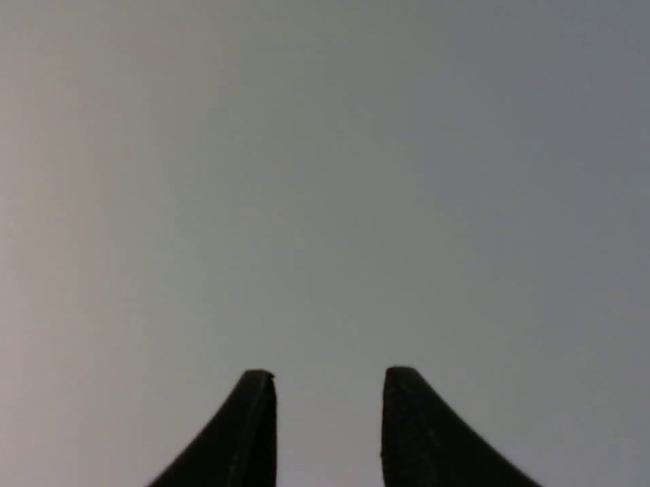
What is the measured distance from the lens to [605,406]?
0.38m

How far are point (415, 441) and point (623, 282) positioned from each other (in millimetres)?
336

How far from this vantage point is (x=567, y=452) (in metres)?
0.38

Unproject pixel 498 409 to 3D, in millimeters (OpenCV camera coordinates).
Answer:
(108, 103, 384)

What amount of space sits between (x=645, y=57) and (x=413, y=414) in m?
0.36

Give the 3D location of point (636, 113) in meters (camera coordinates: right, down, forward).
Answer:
(0.187, -0.078, 0.379)

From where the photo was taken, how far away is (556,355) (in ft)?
1.26

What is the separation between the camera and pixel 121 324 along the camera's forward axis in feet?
1.30

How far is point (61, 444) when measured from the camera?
40.0 centimetres

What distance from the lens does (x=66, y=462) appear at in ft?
1.31

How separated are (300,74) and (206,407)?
22.1 centimetres

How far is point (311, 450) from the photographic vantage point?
390mm

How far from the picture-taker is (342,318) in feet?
1.27

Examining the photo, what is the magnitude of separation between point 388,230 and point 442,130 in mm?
69

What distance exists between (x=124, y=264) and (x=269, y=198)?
10.4cm

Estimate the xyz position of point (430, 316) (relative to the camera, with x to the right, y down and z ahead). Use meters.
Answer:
(0.066, 0.046, 0.386)

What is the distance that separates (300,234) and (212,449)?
0.30 metres

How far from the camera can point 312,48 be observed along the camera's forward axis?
383mm
